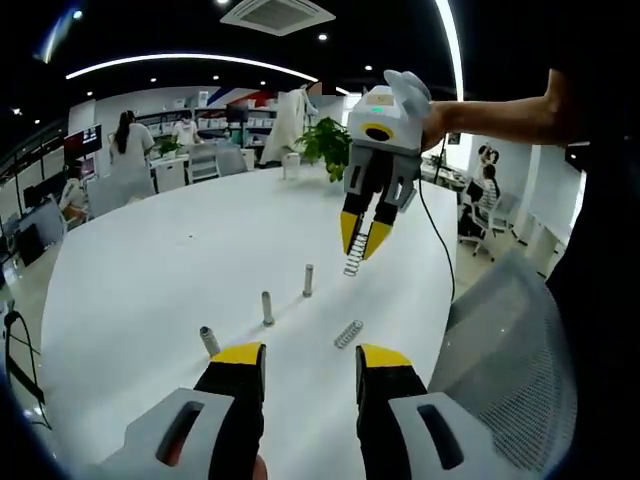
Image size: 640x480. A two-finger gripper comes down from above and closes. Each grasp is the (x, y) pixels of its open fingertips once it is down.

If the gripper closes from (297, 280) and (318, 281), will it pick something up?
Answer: Yes

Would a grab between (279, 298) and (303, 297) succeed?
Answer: No

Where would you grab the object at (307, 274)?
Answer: [[303, 271], [314, 292]]

